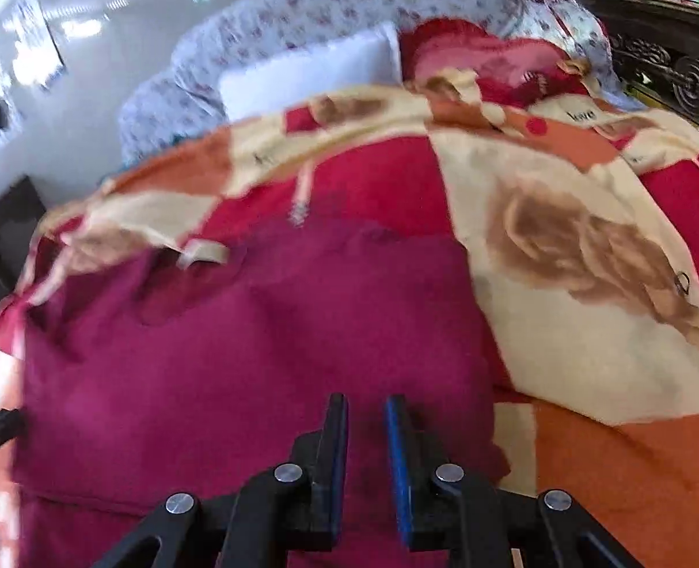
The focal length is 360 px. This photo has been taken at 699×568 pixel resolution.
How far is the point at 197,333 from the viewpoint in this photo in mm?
189

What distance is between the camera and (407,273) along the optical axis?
18.3cm

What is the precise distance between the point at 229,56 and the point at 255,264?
738 mm

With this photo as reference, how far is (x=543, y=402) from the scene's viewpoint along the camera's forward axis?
0.132m

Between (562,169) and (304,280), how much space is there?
0.861ft

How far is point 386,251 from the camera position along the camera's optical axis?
0.206m

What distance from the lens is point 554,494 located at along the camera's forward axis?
0.200 feet

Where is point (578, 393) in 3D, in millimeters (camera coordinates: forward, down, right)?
(129, 47, 103)

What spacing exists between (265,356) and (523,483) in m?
0.131

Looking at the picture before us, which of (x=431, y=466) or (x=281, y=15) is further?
(x=281, y=15)

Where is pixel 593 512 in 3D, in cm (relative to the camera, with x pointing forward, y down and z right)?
(10.0, 9.6, 10.4)

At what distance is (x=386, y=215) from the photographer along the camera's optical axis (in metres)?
0.264

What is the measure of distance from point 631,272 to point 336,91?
39.6 cm

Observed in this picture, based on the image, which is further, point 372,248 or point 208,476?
point 372,248

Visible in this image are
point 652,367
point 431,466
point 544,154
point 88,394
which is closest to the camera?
point 431,466

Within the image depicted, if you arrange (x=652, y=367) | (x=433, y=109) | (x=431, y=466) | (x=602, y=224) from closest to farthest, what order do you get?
(x=431, y=466)
(x=652, y=367)
(x=602, y=224)
(x=433, y=109)

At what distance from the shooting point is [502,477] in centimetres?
10.9

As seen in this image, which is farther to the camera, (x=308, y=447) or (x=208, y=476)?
(x=208, y=476)

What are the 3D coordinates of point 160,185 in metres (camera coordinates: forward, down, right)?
(0.433, -0.141, -0.264)

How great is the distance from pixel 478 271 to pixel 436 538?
0.625 feet

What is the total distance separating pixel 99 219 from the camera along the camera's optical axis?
0.402 metres

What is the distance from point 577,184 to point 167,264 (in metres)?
0.382

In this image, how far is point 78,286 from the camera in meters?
0.270
